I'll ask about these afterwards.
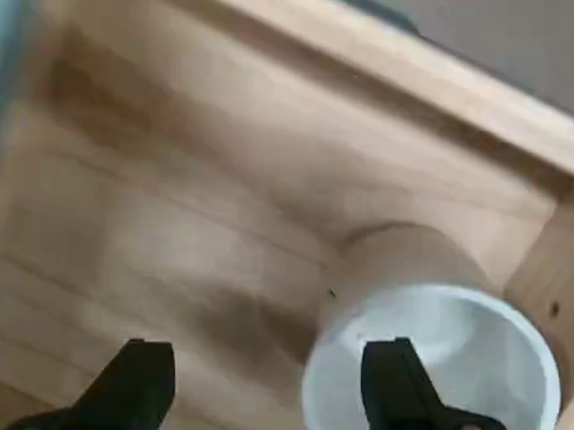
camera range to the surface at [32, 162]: 27.0 cm
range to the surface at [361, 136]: 24.4 cm
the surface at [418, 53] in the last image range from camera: 14.3 cm
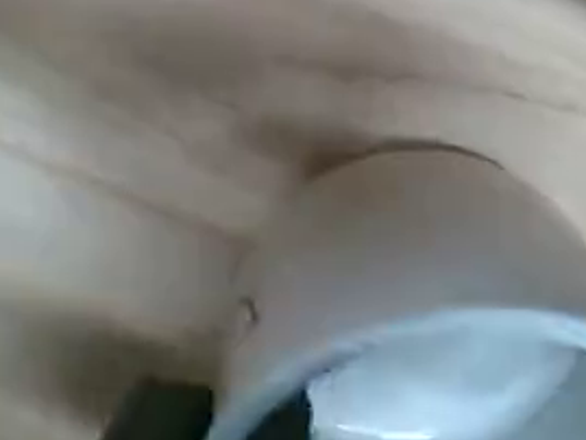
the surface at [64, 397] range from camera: 23.6 cm
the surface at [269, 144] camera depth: 20.3 cm
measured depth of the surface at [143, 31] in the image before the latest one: 24.3 cm
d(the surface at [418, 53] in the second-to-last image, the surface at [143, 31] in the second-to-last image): 15.8 cm
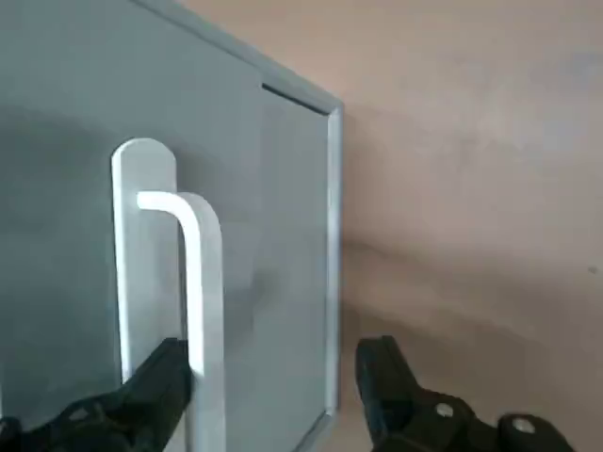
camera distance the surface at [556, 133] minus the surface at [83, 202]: 15.9 cm
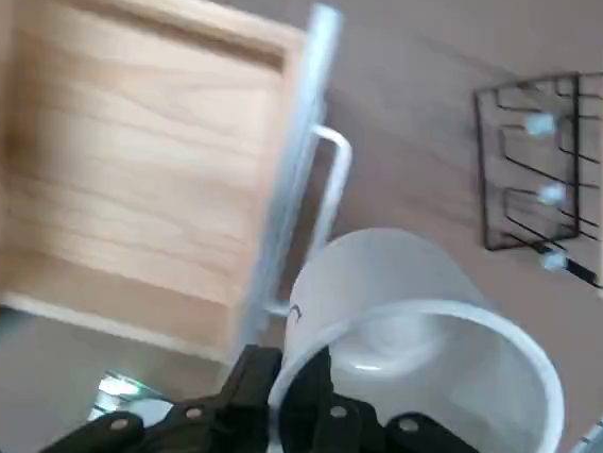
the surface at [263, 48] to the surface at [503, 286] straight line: 48.8 cm
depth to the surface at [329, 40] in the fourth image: 26.1 cm
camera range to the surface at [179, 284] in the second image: 21.9 cm
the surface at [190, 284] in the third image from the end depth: 21.9 cm
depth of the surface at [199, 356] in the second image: 22.7 cm
